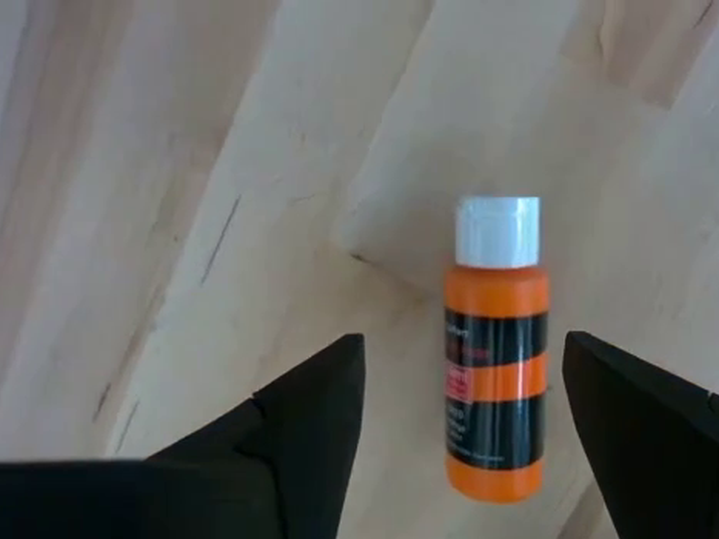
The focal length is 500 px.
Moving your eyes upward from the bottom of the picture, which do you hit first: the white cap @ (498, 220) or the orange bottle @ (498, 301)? the orange bottle
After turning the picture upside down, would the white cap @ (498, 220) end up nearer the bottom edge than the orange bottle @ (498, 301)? yes
